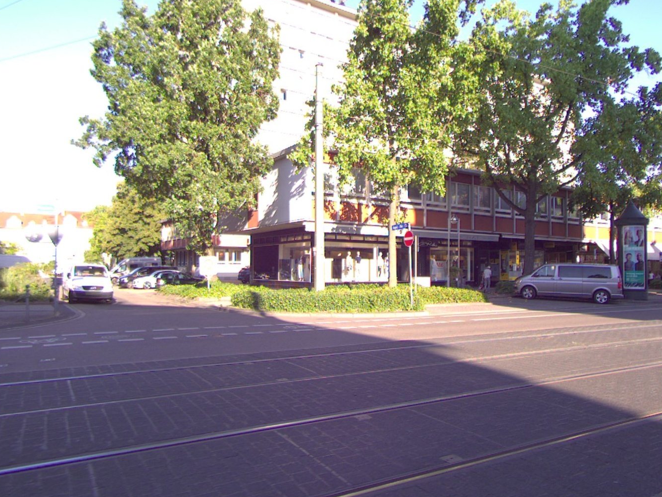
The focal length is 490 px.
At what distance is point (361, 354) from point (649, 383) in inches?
179

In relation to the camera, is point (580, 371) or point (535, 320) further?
point (535, 320)

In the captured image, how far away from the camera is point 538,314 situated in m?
19.2

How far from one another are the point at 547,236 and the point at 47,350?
3729cm

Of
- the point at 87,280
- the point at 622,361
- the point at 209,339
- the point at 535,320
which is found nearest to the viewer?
the point at 622,361

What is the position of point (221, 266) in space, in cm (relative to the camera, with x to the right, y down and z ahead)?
(-1346, 209, 5939)

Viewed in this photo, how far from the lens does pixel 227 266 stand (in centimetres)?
5988

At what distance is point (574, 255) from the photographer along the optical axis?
44.6 metres

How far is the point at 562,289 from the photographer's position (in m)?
25.6

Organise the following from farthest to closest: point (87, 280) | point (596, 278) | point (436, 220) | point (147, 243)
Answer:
1. point (147, 243)
2. point (436, 220)
3. point (596, 278)
4. point (87, 280)

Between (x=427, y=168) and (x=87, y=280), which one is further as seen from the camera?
(x=427, y=168)

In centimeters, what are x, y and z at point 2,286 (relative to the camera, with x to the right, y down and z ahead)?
(-1477, 164, 2162)

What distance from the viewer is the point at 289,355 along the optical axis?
31.9 ft

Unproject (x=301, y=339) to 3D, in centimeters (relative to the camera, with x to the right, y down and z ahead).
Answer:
(-74, 218, 1208)

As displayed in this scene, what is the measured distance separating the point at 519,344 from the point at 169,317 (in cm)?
1354

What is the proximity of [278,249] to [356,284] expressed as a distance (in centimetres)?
617

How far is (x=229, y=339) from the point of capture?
485 inches

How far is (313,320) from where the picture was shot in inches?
694

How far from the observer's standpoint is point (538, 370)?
7660 mm

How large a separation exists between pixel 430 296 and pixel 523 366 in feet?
47.1

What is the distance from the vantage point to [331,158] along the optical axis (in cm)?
2389

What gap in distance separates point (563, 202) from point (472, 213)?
8219mm
